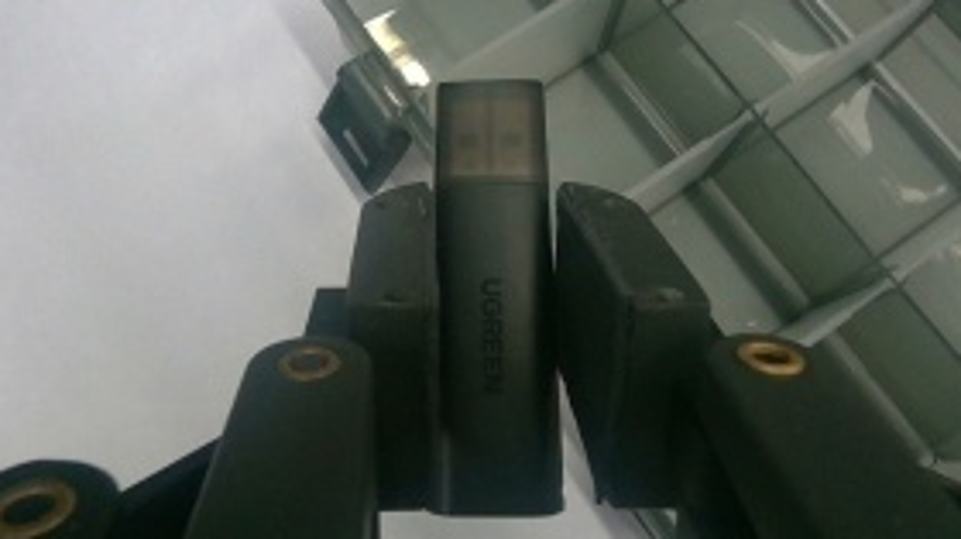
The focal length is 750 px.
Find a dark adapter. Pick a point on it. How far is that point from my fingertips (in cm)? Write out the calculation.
Where the fingertips would meet: at (500, 307), depth: about 11.2 cm
Dark adapter: at (495, 475), depth: about 9.0 cm
Ahead = object depth - fingertip depth = 9.0 - 11.2 = -2.2 cm
Right of the fingertips: about -0.2 cm
Down from the fingertips: about 1.9 cm
Total distance = sqrt(ahead^2 + right^2 + down^2) = sqrt((-2.2)^2 + (-0.2)^2 + 1.9^2) = 2.9 cm
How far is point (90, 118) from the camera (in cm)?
22.3
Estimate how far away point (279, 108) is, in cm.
22.2
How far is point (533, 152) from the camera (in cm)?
9.7
